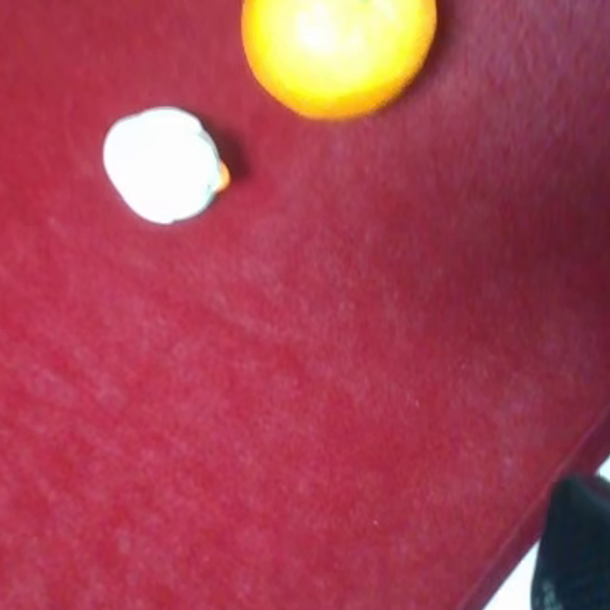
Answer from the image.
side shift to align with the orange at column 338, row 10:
right: 2.5 inches
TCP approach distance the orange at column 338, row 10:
11.1 inches
